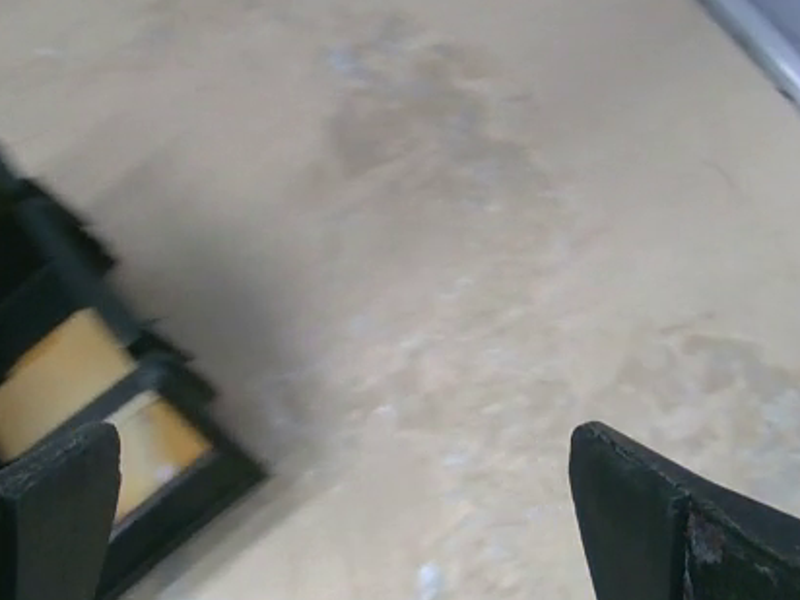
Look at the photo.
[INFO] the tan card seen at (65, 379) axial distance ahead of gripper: 5.5 inches
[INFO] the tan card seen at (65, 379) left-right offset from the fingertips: left by 5.3 inches
